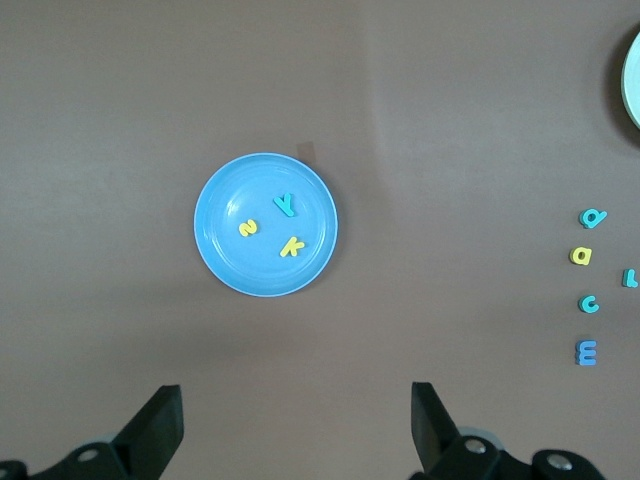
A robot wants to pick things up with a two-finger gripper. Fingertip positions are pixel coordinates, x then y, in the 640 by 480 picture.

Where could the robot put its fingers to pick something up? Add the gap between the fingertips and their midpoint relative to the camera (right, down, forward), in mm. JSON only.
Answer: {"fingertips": [[282, 220], [299, 209]], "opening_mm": 28, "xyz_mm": [-46, -42, 553]}

